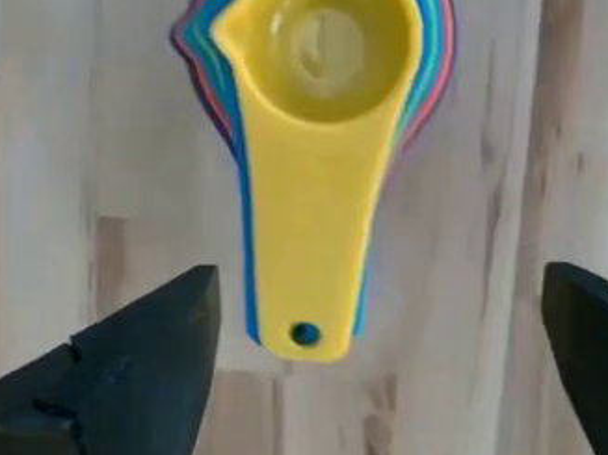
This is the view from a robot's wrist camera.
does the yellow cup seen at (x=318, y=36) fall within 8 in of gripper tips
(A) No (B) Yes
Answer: B
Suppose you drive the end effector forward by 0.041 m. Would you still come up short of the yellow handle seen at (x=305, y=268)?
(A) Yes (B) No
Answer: A
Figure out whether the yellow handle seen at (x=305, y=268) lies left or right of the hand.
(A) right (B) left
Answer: B
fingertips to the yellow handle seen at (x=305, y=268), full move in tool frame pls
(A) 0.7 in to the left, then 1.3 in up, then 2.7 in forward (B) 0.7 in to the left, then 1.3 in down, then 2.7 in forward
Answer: B
